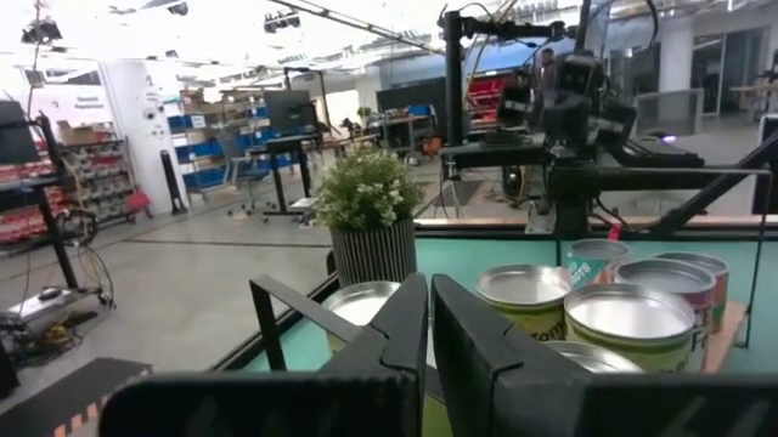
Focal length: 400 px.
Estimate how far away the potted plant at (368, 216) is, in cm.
58.9
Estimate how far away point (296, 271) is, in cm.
313.7
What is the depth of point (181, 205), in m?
5.612
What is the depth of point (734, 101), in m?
3.623
